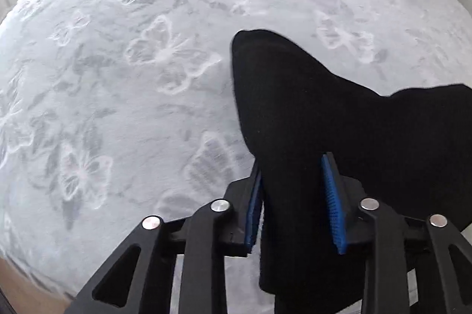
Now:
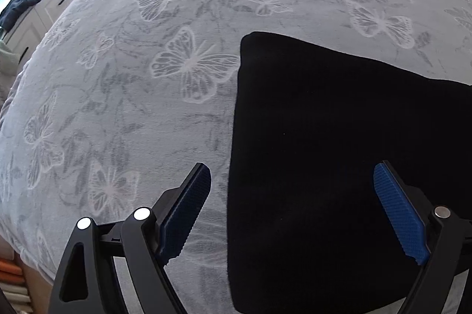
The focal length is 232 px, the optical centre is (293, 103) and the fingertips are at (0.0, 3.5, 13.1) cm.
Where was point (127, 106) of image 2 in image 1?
[100, 90]
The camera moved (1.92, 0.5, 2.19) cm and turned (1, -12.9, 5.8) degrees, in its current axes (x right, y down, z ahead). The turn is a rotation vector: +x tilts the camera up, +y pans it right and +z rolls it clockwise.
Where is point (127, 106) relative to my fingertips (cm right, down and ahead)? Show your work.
In image 1: (100, 90)
Lens distortion: too large to triangulate
Depth by eye ≈ 20.4 cm
Right of the camera ≈ -18.0 cm
Down from the camera ≈ 0.3 cm
From the fingertips = (right, down, depth) - fingertips = (-18.0, 0.3, 20.4) - (0.0, 3.5, 13.1) = (-18.0, -3.2, 7.3) cm
Between the fingers? no
